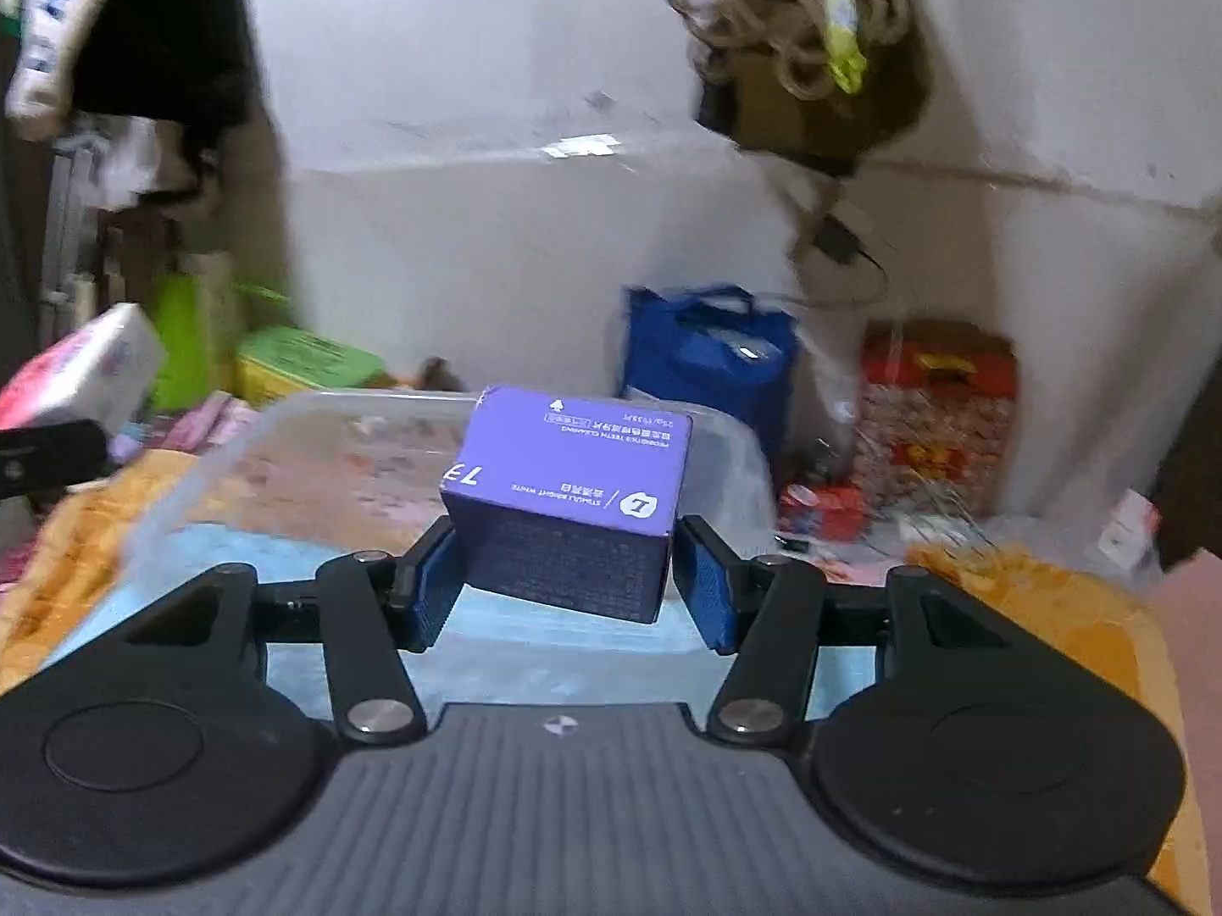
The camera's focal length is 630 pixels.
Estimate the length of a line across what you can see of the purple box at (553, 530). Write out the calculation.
Real span ≈ 4.7 cm
Edges: (541, 602), (576, 399)
Span in pixels = √((576 − 541)² + (602 − 399)²) = 206 px
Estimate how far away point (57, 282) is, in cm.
122.3
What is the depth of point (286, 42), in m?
0.964
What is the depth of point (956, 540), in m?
0.847
